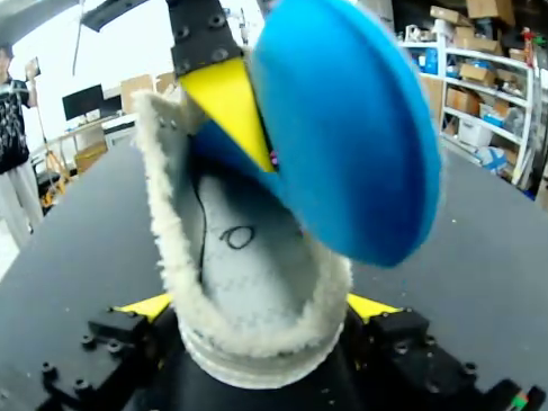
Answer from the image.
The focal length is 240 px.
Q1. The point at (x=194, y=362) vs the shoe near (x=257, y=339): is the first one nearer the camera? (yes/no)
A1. No.

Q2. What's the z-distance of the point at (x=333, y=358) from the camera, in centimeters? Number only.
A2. 8.8

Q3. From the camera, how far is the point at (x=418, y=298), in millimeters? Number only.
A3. 110

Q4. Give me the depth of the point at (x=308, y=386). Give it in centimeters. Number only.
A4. 7.7

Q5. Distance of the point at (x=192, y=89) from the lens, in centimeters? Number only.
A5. 6.0

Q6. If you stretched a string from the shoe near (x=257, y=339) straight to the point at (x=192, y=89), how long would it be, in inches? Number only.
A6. 2.9

